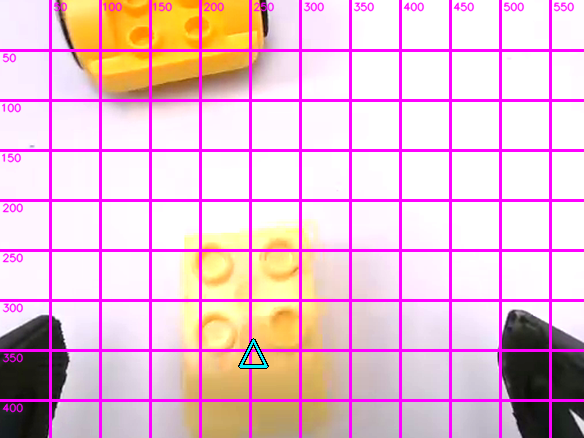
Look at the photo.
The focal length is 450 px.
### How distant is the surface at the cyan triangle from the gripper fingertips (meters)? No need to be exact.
0.01m

